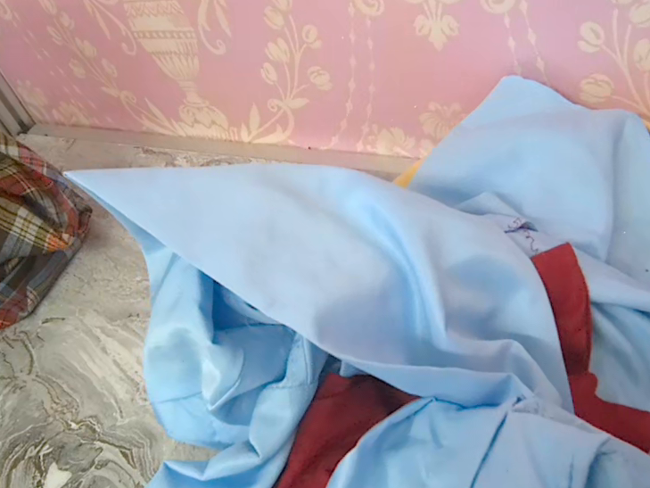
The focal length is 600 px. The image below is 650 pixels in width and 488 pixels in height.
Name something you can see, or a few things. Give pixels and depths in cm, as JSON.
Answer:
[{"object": "plain light-blue garment", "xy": [416, 295], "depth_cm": 28.3}]

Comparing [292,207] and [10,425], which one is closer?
[292,207]

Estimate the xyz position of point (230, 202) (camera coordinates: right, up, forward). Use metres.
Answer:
(-0.042, 0.018, 0.277)

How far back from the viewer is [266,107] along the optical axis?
23.61 inches

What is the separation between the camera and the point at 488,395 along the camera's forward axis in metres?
0.247

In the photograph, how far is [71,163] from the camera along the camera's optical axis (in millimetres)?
689

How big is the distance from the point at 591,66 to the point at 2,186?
473mm

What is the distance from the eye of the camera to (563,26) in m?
0.408

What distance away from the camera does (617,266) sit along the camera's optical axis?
1.168 ft

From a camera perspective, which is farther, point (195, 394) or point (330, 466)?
point (195, 394)

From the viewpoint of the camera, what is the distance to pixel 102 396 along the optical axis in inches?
17.92

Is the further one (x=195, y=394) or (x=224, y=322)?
(x=195, y=394)

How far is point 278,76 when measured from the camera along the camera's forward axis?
56.3cm

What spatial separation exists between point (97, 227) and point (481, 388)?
1.508ft

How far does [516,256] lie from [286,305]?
5.16 inches

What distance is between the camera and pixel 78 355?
491 millimetres

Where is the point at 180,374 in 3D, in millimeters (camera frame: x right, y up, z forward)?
(-72, -61, 307)

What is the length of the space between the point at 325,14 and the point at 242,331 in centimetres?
30.3
